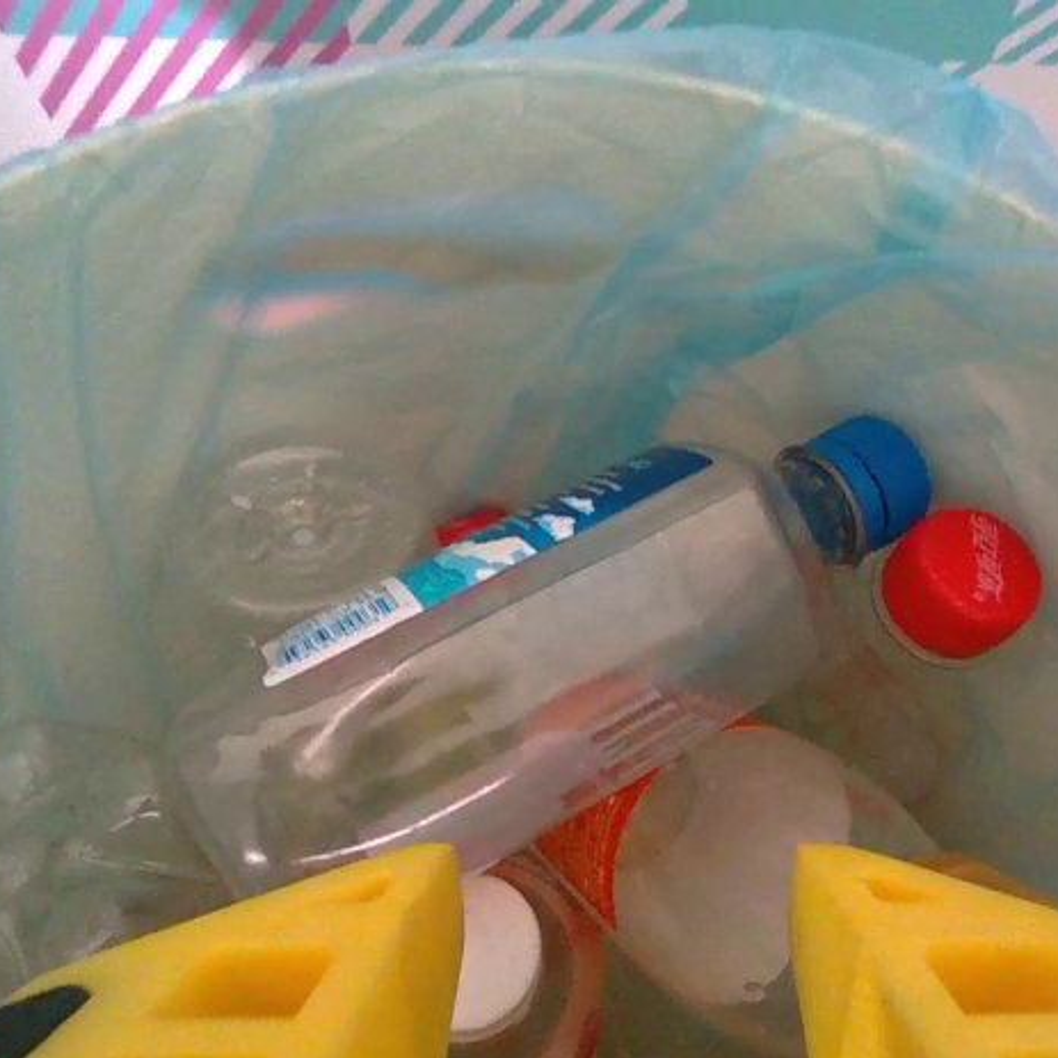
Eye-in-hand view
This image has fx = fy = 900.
What would the bottle at pixel 544,661 measure tip to tip in m?
0.163 m.
Looking at the picture, what's the actual width of the bottle at pixel 544,661 in m?
0.053 m.
Which object has the greater depth, the bottle at pixel 544,661 or the bin at pixel 483,268?
The bin.
how far is the bottle at pixel 544,661 from the bin at pixel 483,268 in real life
[m]
0.094 m.
